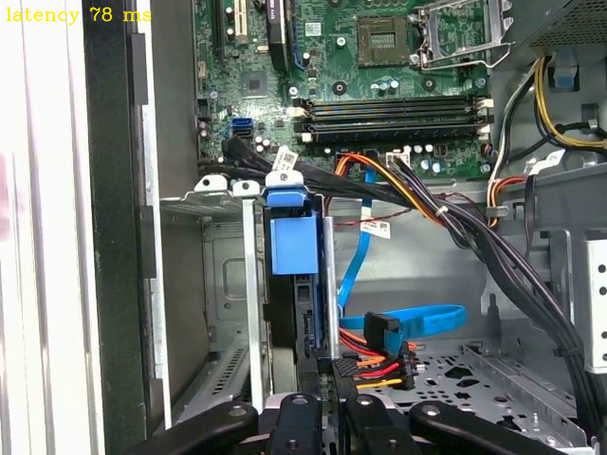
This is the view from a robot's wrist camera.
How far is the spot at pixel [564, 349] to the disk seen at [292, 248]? 0.157m
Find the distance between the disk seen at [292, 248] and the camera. 0.174m
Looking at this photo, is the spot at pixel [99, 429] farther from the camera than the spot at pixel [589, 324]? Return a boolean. True
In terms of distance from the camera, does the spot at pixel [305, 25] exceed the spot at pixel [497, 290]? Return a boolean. True
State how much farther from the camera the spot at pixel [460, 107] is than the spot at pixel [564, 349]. 0.108m
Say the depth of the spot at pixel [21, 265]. 0.337m
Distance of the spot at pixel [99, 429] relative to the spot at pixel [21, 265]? 0.165m
